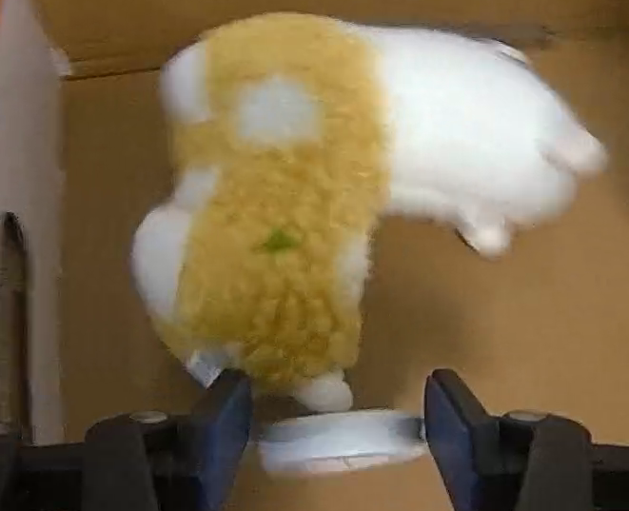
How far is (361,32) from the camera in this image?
18.8cm

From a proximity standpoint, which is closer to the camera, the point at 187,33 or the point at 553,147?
the point at 553,147

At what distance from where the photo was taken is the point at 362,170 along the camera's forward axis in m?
0.174

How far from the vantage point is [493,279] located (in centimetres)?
21.4

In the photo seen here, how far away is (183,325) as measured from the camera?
0.159 m

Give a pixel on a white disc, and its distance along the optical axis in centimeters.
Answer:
(343, 437), 13.8 centimeters

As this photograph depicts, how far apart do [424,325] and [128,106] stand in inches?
4.79

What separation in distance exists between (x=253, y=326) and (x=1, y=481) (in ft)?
0.259

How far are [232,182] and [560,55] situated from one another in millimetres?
158

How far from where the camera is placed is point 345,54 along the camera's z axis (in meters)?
0.180

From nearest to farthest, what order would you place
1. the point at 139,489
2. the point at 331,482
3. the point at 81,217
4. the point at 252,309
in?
the point at 139,489 < the point at 252,309 < the point at 331,482 < the point at 81,217

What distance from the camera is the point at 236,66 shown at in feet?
0.577

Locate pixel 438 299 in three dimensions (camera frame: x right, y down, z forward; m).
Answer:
(0.037, 0.013, 0.211)

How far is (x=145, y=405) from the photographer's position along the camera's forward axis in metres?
0.194

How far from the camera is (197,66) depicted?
17.9 centimetres

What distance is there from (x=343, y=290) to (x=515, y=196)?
0.063 m

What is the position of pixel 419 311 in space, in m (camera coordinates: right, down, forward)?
(0.031, 0.017, 0.209)

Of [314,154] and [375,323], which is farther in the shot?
[375,323]

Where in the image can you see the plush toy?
(324, 183)
